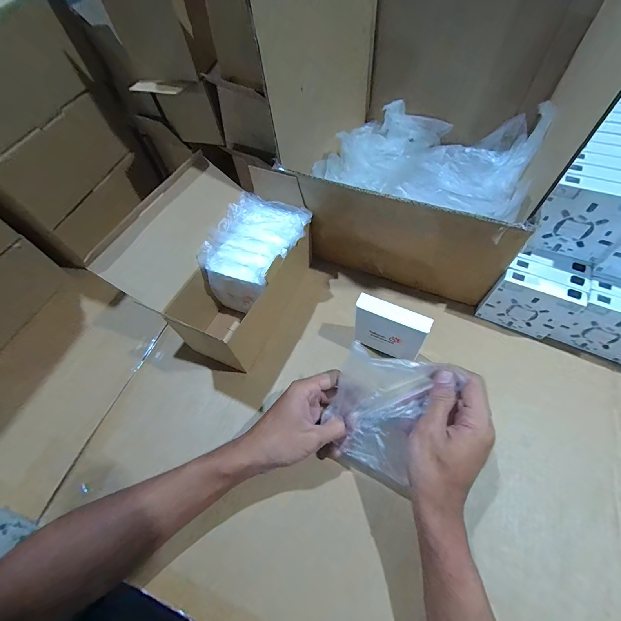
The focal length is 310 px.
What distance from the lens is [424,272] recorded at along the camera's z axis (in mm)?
424

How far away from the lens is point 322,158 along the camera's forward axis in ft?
1.576

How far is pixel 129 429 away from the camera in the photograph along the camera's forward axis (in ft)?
1.267

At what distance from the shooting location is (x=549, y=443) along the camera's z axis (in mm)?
349

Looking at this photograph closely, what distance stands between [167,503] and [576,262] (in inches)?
20.29

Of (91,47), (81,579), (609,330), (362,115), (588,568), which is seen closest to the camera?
(81,579)

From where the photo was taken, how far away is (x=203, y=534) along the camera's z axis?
0.321 meters

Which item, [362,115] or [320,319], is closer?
[320,319]

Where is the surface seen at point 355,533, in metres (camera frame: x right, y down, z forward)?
(0.046, 0.231, 0.316)

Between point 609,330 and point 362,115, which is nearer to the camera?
point 609,330

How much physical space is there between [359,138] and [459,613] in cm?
55.6

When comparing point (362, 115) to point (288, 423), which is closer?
point (288, 423)

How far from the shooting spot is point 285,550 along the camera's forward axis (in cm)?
31.7

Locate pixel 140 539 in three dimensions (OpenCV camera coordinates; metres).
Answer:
(-0.158, 0.213, 0.284)

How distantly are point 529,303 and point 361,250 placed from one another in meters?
0.220

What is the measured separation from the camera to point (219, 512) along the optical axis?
1.078ft

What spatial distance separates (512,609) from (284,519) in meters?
0.227

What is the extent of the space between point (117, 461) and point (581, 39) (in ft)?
2.568

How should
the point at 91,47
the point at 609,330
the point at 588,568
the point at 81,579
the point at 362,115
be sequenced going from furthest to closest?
the point at 362,115
the point at 91,47
the point at 609,330
the point at 588,568
the point at 81,579

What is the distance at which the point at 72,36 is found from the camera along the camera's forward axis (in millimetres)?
394

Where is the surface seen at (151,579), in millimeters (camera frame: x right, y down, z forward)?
(-158, 268, 305)

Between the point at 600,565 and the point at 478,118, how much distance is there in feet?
1.972

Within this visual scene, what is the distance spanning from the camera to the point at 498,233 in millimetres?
323
